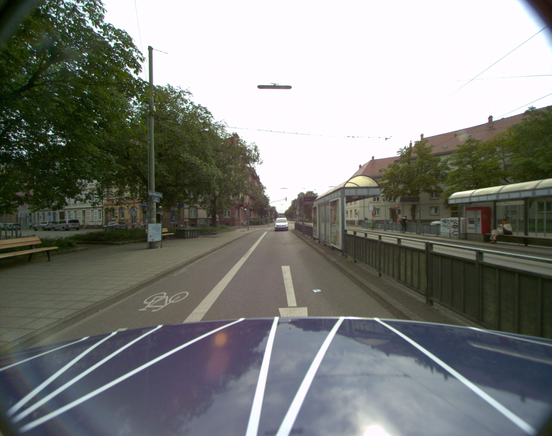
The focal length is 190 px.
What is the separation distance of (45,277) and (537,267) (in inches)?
587

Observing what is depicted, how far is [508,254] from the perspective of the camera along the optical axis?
8086 millimetres

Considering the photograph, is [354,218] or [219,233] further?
[354,218]

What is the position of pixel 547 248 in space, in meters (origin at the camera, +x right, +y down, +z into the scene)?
(11.93, 1.25, 8.56)

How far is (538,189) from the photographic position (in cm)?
791

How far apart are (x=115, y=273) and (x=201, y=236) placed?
11.4 m

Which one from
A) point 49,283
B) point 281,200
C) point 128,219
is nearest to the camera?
point 49,283

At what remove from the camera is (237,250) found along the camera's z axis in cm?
1065

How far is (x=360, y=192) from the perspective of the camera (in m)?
6.74

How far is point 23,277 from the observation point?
17.7 feet

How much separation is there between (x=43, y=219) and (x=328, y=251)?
224 feet

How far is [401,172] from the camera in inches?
1420

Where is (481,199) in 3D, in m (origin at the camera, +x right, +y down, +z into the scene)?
(10.60, -1.05, 10.03)

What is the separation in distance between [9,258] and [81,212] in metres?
46.7

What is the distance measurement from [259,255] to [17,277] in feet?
24.2

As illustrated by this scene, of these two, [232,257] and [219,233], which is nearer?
[232,257]

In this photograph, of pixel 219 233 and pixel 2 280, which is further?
pixel 219 233

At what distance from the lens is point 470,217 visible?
11.4 meters

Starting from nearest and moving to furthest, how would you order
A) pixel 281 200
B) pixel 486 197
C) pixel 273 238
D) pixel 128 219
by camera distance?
pixel 486 197 → pixel 273 238 → pixel 128 219 → pixel 281 200

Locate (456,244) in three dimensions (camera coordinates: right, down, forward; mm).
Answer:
(9873, 1346, 10696)

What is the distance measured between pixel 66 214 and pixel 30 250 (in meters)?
49.9

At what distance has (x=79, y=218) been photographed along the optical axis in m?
39.9

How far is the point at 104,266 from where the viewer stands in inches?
265
